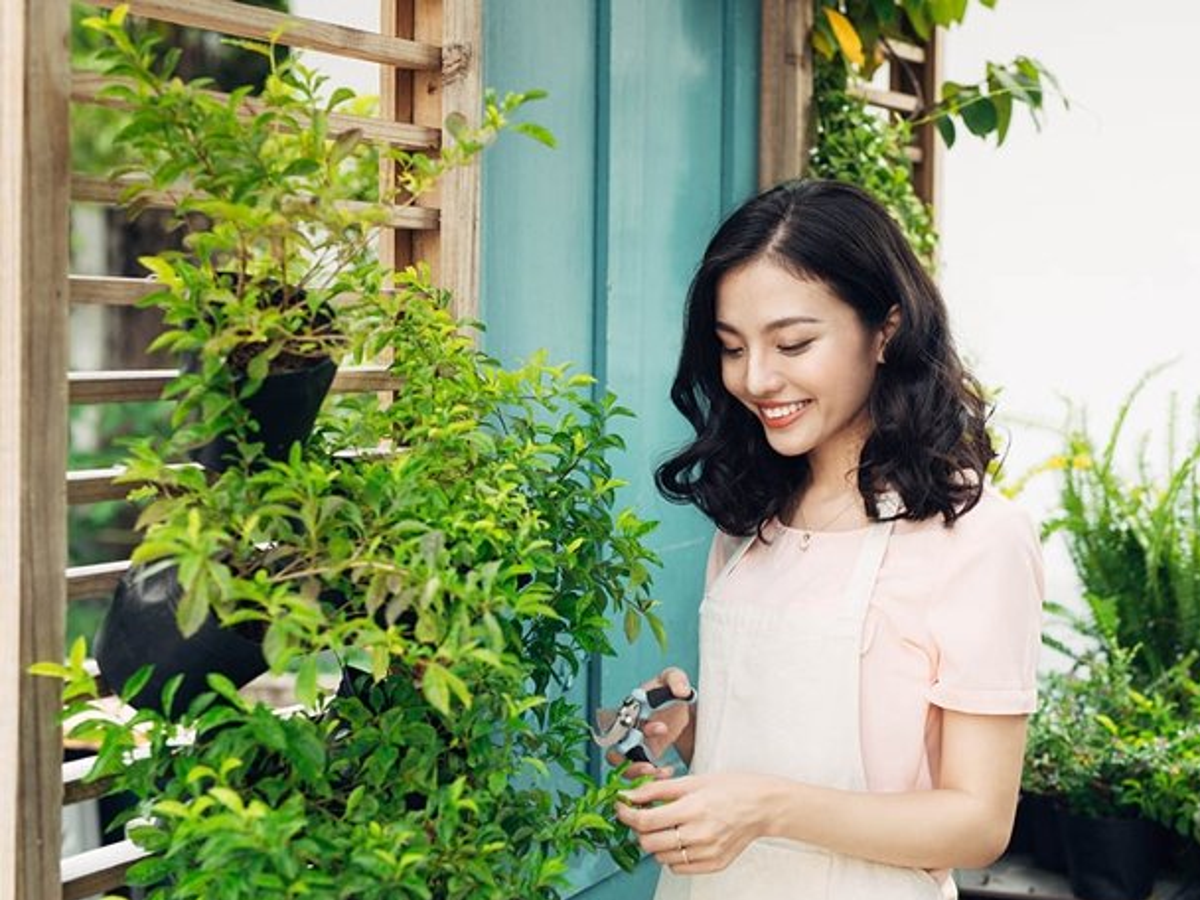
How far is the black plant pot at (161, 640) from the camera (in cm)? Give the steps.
Edge pixels: (93, 648), (262, 649)
Real size ≈ 14.9 cm
Apparent size = √((262 − 93)² + (649 − 648)²) = 169 px
Focal length ≈ 1730 px
Depth = focal length × real size / apparent size = 1730 × 14.9 / 169 = 152.5 cm
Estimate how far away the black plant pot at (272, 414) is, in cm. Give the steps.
Edge pixels: (195, 459), (334, 361)
Real size ≈ 14.9 cm
Apparent size = √((334 − 195)² + (459 − 361)²) = 170 px
Depth = focal length × real size / apparent size = 1730 × 14.9 / 170 = 151.6 cm
